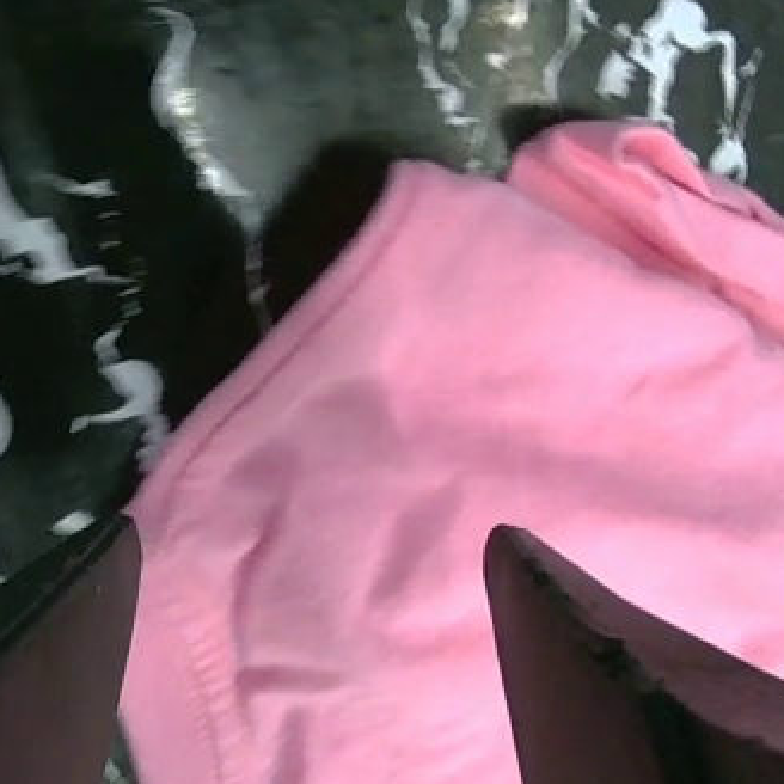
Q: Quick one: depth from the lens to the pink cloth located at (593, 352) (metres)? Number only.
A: 0.171
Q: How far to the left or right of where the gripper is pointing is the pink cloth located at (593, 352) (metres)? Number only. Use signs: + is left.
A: -0.051
